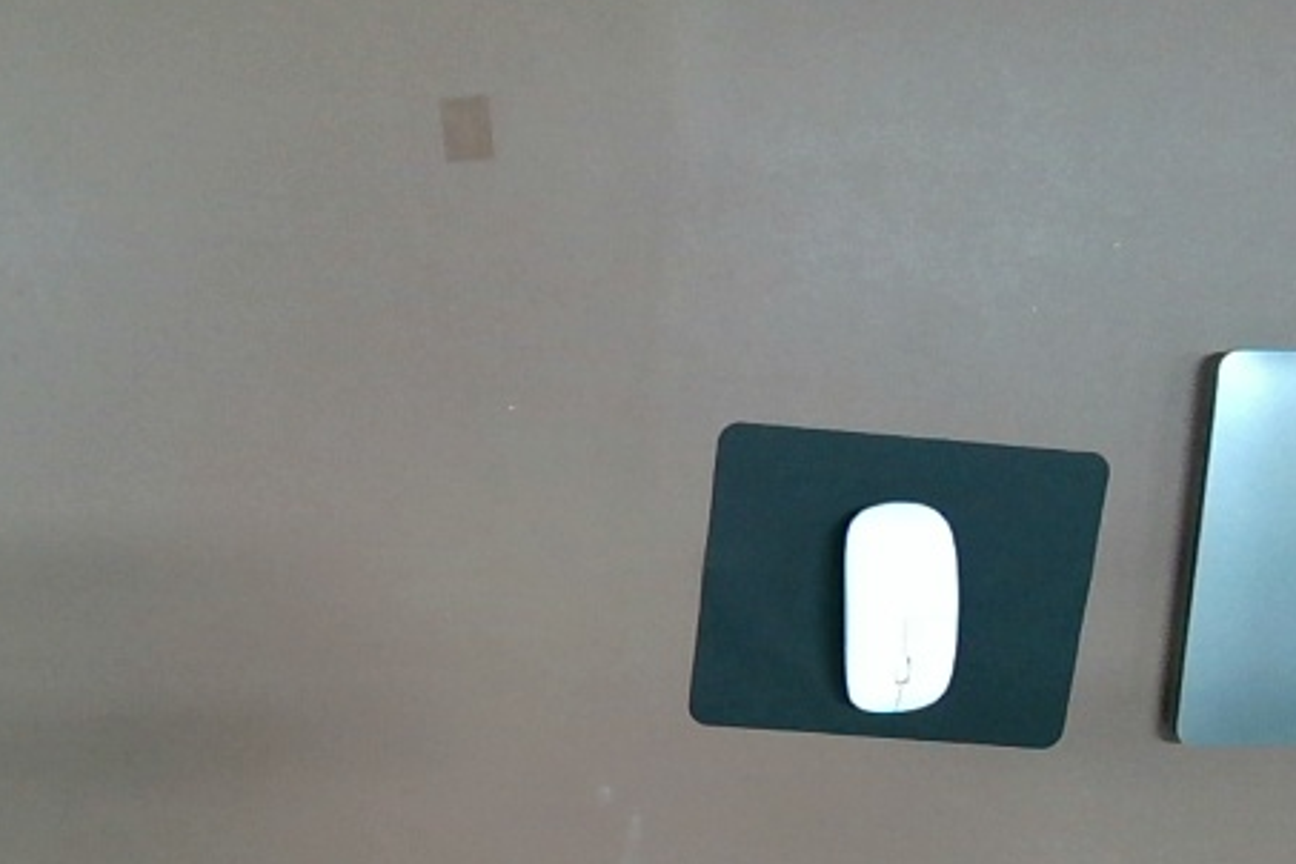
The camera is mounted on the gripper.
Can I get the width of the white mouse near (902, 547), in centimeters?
Probably around 5.8 centimeters.
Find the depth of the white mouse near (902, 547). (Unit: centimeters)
Maybe 56.4 centimeters.
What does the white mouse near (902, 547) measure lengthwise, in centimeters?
It's about 10.9 centimeters long.
